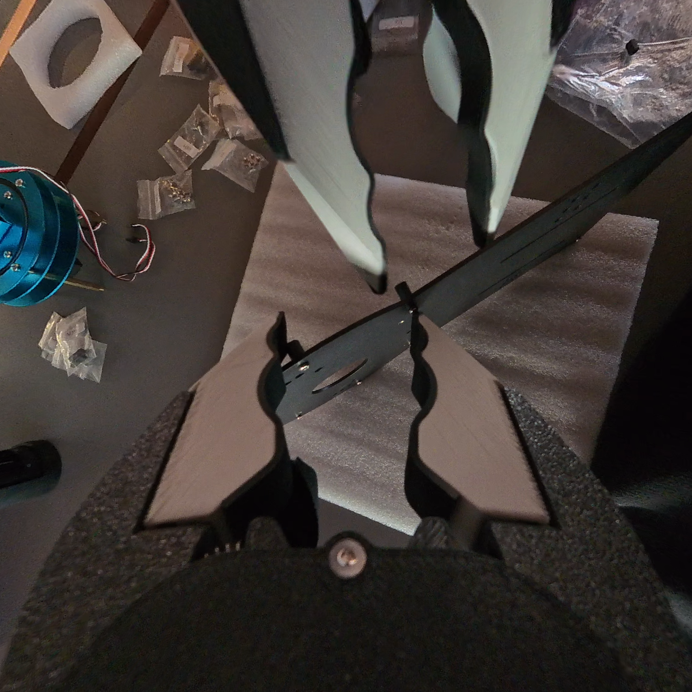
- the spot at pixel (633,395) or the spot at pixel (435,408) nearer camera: the spot at pixel (435,408)
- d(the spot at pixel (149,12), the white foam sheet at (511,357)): 506 mm
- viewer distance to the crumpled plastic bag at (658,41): 243 mm
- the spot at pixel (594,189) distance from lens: 141 mm
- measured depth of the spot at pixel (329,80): 86 mm
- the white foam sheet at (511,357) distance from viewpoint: 249 mm
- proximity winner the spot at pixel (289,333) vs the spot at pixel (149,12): the spot at pixel (289,333)
